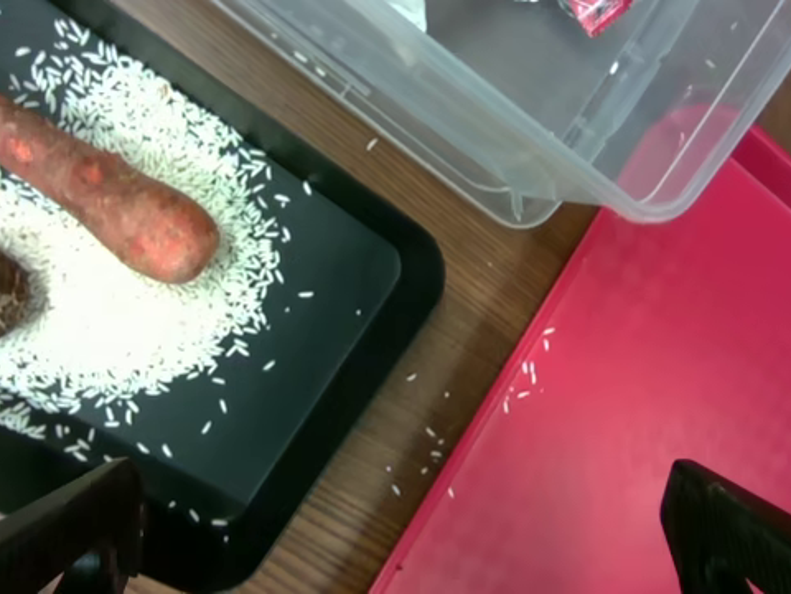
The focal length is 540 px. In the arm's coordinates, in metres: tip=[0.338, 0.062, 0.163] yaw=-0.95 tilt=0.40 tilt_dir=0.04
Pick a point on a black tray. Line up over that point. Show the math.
Black tray: pixel (358, 306)
Where the gripper would land: (327, 324)
Offset right in the picture ≈ 0.015 m
Offset up in the picture ≈ 0.008 m
Picture right, in the arm's axes = (cos(yaw), sin(yaw)) = (cos(-0.95), sin(-0.95)) = (0.582, -0.813)
Picture up, in the arm's axes = (-sin(yaw), cos(yaw)) = (0.813, 0.582)
Move = offset right * picture right + offset up * picture up = 0.015 * (0.582, -0.813) + 0.008 * (0.813, 0.582) = (0.015, -0.008) m
Target = tip + move = (0.338, 0.062) + (0.015, -0.008) = (0.353, 0.054) m
Length of the move = sqrt(0.015^2 + (-0.008)^2) = 0.017 m
Lined up before moving (within 0.02 m)? 0.017 < 0.02, so yes
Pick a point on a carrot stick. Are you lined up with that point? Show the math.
Carrot stick: pixel (61, 157)
Where the gripper would land: (327, 324)
Offset right in the picture ≈ -0.101 m
Offset up in the picture ≈ 0.071 m
Picture right, in the arm's axes = (cos(yaw), sin(yaw)) = (cos(-0.95), sin(-0.95)) = (0.582, -0.813)
Picture up, in the arm's axes = (-sin(yaw), cos(yaw)) = (0.813, 0.582)
Move = offset right * picture right + offset up * picture up = -0.101 * (0.582, -0.813) + 0.071 * (0.813, 0.582) = (-0.001, 0.123) m
Target = tip + move = (0.338, 0.062) + (-0.001, 0.123) = (0.337, 0.185) m
Length of the move = sqrt((-0.001)^2 + 0.123^2) = 0.123 m
Lined up (within 0.02 m)? 0.123 >= 0.02, so no
